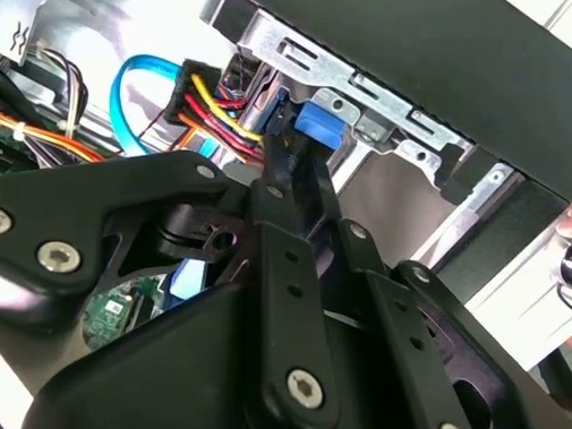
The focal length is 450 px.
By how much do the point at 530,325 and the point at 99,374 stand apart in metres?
0.440

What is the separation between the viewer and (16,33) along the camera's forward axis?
22.7cm

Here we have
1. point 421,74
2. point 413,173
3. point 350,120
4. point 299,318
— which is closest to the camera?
point 299,318

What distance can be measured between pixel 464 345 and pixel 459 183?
66mm

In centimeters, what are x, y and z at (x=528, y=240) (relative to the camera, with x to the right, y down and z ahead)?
(8.3, 0.9, 16.0)

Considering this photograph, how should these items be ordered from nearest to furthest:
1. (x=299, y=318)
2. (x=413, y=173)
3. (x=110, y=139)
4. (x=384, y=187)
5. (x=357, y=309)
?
(x=299, y=318)
(x=357, y=309)
(x=413, y=173)
(x=384, y=187)
(x=110, y=139)

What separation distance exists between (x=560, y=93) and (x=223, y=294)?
117 mm

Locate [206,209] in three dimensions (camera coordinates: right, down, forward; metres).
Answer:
(-0.020, -0.001, 0.110)

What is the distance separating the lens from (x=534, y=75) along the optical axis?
133mm

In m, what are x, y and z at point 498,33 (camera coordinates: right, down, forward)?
(0.059, -0.051, 0.127)

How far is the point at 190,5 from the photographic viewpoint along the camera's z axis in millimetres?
125

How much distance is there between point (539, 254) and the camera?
381 mm

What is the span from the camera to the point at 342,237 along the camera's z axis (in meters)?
0.121

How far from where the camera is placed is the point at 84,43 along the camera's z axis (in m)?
0.286

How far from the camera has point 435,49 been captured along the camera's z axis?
5.06 inches

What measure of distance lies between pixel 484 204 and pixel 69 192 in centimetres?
13.4

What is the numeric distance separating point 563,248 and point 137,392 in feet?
1.288

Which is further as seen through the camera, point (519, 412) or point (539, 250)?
point (539, 250)

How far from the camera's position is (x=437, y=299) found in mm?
116

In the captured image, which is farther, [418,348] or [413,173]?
[413,173]

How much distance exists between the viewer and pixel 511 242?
0.527 ft

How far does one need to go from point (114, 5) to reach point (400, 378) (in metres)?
0.285

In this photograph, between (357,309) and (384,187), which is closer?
(357,309)
